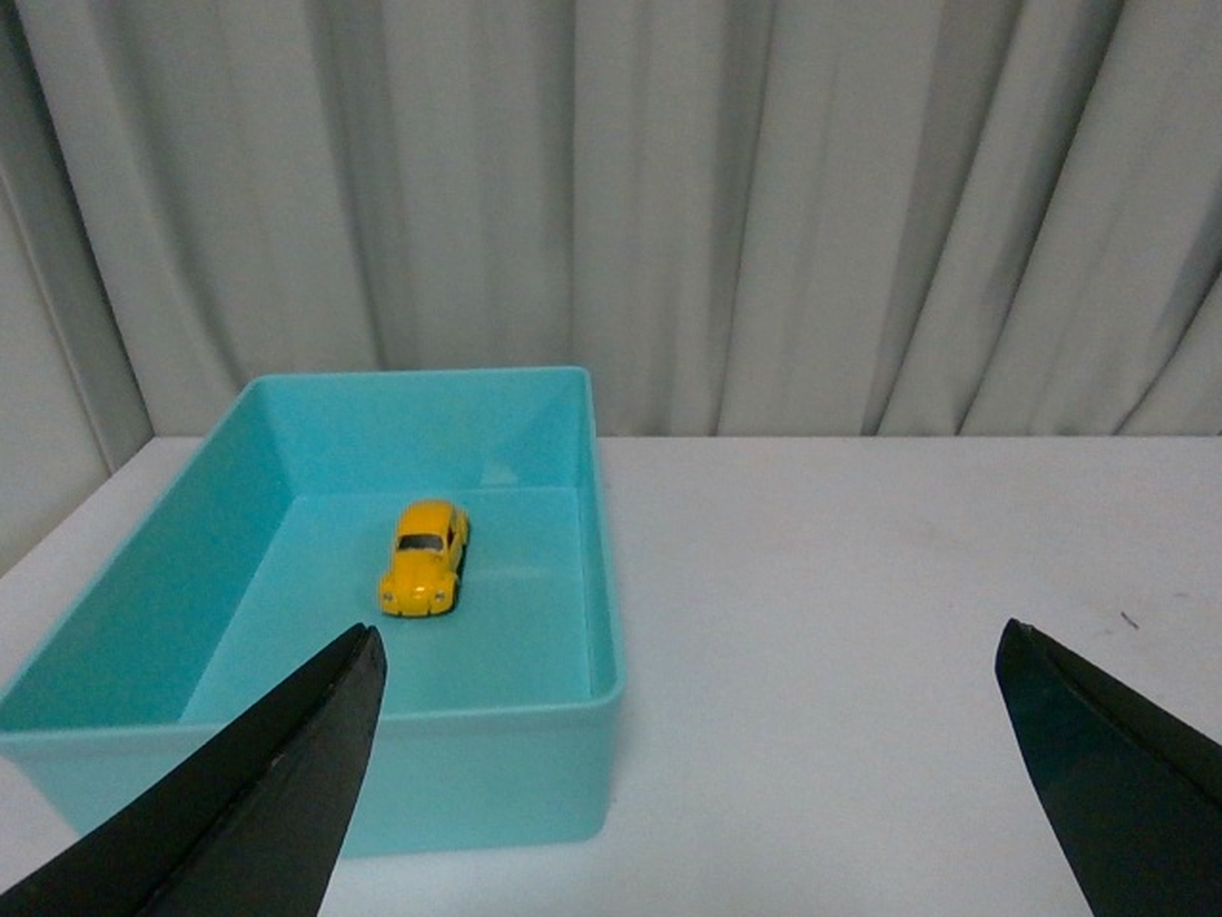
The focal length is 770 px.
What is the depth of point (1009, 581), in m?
0.523
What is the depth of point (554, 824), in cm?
33.9
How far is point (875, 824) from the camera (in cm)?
36.1
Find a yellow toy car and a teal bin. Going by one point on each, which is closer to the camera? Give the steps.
Yellow toy car: pixel (417, 587), depth: about 45.8 cm
Teal bin: pixel (260, 554), depth: about 51.8 cm
Depths: 45.8 < 51.8
Closer: yellow toy car
